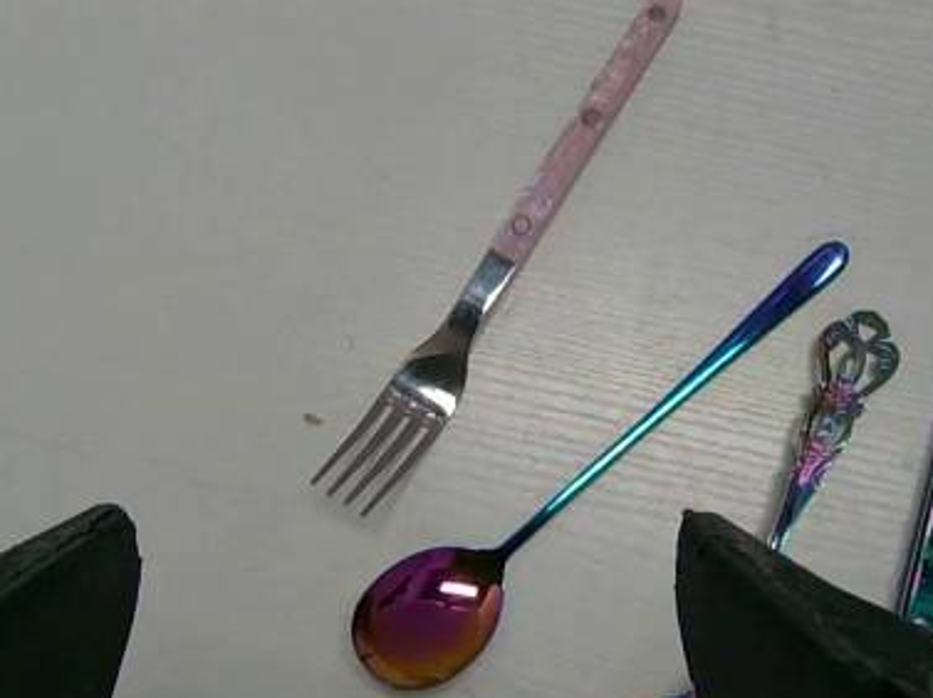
### How distant is the fork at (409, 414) from the gripper fingertips? Tell me briefly.
I estimate 184 mm.

